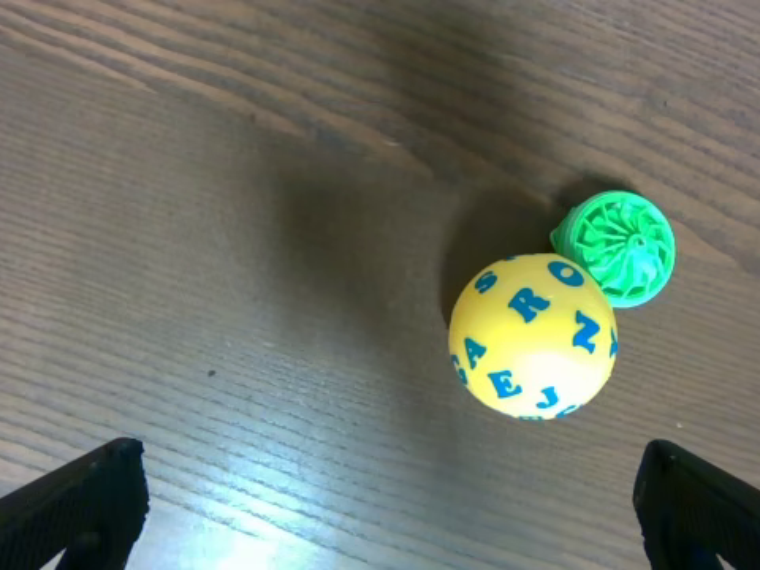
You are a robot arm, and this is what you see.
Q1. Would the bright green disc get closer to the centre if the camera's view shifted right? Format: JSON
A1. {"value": "yes"}

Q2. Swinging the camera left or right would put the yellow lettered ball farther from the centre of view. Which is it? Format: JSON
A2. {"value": "left"}

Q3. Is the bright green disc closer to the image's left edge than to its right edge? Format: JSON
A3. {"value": "no"}

